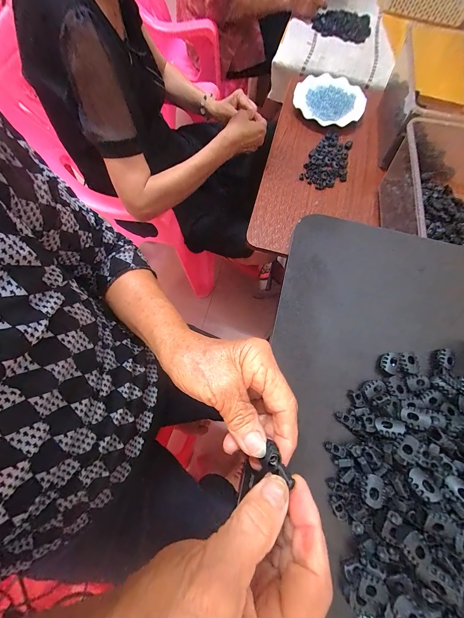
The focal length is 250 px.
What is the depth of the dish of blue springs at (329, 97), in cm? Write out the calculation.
Opposite edges: (292, 100), (366, 100)
Physical size ≈ 19.8 cm
Size in pixels = 366 - 292 = 74 px
Depth = focal length * physical size / size in pixels = 250 * 19.8 / 74 = 66.9 cm
